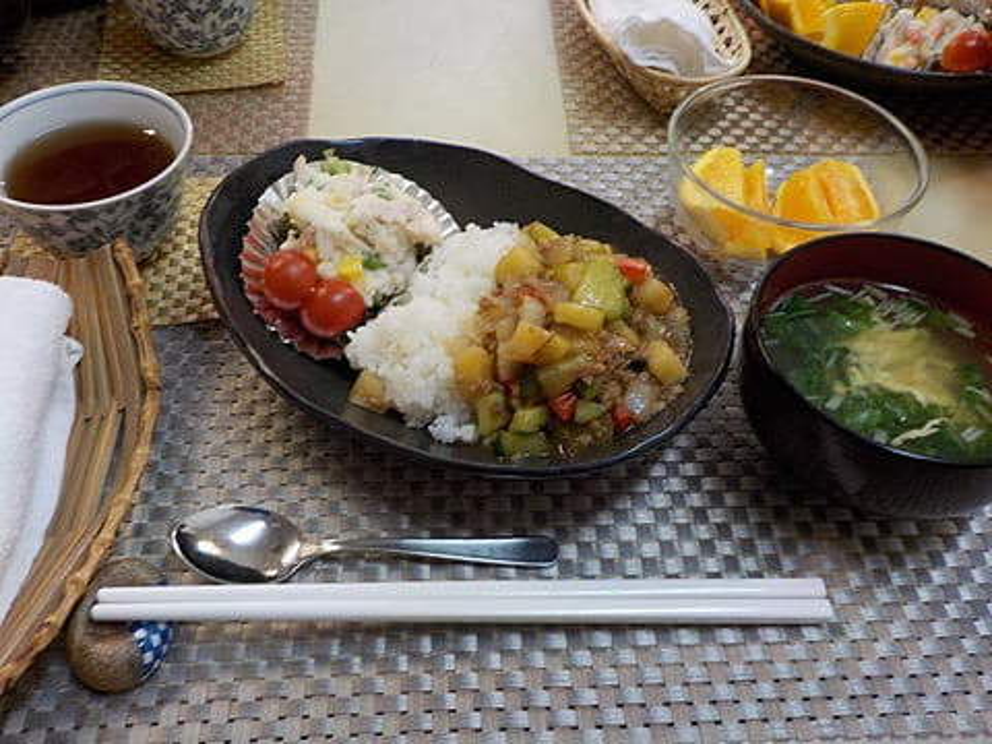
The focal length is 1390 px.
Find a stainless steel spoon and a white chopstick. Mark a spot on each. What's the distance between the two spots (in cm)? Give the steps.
Stainless steel spoon: at (288, 550), depth ≈ 45.7 cm
White chopstick: at (488, 604), depth ≈ 43.8 cm
Gap across the image ≈ 6.7 cm
Depth gap = 45.7 - 43.8 = 1.9 cm
Total distance = sqrt(gap across the image^2 + depth gap^2) = sqrt(6.7^2 + 1.9^2) = 7.0 cm
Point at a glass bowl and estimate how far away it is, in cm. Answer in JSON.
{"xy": [786, 151], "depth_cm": 62.6}
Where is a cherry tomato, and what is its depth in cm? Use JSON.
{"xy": [331, 308], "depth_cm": 50.6}
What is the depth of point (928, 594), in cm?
46.6
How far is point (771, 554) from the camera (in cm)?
47.3
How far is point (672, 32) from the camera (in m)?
0.627
